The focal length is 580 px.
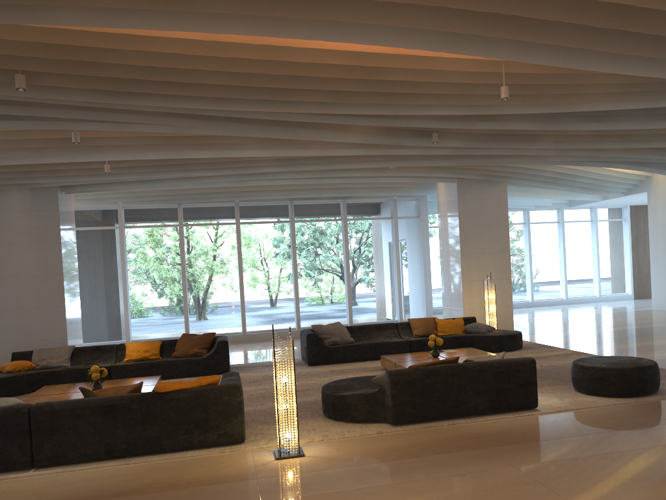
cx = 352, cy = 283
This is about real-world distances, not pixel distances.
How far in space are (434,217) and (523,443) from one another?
50.1 ft

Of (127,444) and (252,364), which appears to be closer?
(127,444)

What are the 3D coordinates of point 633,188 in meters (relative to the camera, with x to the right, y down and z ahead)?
(8.52, -2.87, 17.50)

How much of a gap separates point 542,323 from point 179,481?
1222cm

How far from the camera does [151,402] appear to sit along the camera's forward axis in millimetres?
5366

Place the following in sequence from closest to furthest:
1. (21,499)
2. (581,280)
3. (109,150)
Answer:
(21,499), (109,150), (581,280)

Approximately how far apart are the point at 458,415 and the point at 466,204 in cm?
795

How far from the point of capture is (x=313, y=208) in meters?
15.1

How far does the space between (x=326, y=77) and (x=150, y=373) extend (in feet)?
18.8

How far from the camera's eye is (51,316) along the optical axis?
1123 cm

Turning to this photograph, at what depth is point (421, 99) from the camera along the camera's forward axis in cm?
692

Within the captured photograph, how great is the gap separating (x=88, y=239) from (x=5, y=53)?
365 inches

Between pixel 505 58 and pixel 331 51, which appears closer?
pixel 505 58

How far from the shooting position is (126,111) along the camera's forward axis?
665cm

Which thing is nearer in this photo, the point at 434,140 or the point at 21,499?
the point at 21,499

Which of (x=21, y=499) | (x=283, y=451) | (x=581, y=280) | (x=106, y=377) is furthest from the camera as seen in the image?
(x=581, y=280)

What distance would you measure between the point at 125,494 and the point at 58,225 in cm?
832

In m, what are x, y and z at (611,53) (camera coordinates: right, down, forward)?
(2.63, -2.35, 5.88)

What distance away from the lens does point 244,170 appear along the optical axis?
33.8 feet

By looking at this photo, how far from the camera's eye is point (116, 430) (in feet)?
17.4

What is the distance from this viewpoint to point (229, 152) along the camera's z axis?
896 cm

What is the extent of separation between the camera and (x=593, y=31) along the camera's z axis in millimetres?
5432

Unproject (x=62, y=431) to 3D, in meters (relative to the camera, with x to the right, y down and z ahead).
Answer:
(-2.62, 1.34, 5.19)
